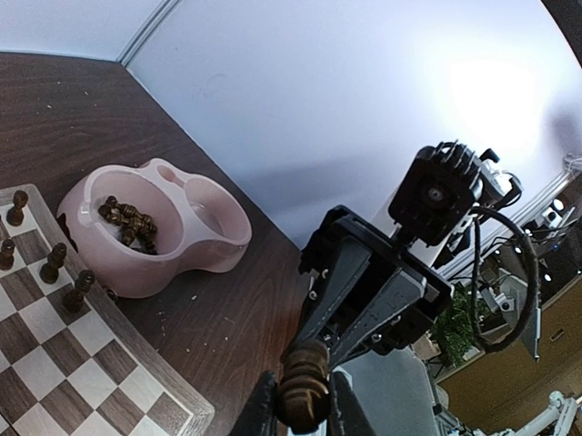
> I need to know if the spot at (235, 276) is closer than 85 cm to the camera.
yes
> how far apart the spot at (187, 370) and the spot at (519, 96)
87.5 cm
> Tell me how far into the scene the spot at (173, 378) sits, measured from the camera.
23.3 cm
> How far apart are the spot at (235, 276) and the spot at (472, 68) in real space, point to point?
69.4 cm
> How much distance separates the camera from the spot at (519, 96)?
58.4 cm
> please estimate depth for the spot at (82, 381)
16.6 cm
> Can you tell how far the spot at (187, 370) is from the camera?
27.7 cm
